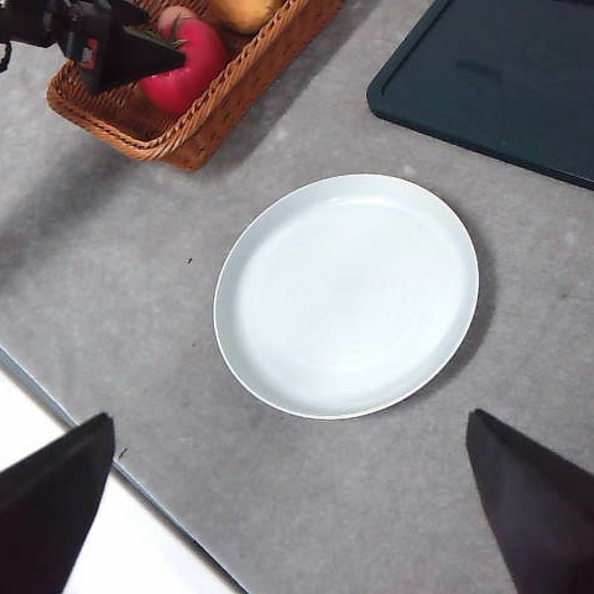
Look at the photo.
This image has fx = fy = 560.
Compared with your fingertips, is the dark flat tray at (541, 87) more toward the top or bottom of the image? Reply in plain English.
The dark flat tray at (541, 87) is nearer the top of the image than the fingertips.
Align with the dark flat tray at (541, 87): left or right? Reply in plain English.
Right for the dark flat tray.
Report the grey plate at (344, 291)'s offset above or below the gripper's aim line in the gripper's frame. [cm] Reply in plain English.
Move the gripper 6.8 centimeters down.
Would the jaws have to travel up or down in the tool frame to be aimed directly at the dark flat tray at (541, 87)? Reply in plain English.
You'd move up.
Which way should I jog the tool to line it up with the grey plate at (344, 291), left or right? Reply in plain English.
From what I can see, right.
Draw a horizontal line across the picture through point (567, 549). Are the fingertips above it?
Yes.
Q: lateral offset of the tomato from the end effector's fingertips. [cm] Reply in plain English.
My estimate is 8.3 centimeters to the left.
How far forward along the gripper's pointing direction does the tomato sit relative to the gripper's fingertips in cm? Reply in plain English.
39.9 centimeters more.
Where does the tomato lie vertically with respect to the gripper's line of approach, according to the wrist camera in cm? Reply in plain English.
The tomato is 8.9 centimeters up.
